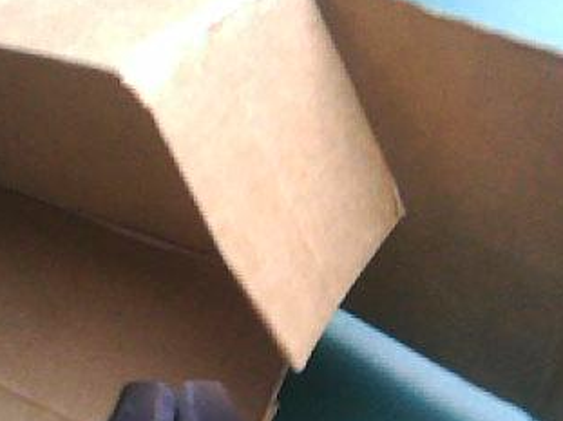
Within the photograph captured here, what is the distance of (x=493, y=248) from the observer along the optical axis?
0.320 meters

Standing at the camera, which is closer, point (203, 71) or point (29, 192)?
point (203, 71)

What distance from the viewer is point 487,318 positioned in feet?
1.148

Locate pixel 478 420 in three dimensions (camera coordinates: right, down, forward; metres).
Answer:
(0.080, 0.087, 0.386)

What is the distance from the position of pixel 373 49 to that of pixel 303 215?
56 mm

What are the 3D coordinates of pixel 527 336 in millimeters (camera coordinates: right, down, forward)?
(89, 46, 344)

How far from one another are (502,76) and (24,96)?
21.1cm

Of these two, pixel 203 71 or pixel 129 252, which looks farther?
pixel 129 252

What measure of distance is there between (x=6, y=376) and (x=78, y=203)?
0.319 ft

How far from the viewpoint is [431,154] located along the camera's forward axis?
0.303 meters

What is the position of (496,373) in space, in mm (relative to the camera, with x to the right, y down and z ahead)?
(84, 65, 372)

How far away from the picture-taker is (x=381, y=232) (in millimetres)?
318

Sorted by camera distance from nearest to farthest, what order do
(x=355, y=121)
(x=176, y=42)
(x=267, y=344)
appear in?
(x=176, y=42)
(x=355, y=121)
(x=267, y=344)

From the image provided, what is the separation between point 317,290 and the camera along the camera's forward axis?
0.291 meters

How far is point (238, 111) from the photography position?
0.253 m

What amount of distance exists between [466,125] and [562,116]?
0.030 meters

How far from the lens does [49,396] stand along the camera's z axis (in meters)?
0.387

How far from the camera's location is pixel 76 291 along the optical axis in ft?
1.387

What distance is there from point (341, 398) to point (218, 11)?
204 millimetres

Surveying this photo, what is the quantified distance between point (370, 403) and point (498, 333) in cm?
6.8

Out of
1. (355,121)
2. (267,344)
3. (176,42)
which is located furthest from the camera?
(267,344)

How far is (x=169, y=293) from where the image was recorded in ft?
1.386

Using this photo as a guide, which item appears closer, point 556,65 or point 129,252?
point 556,65
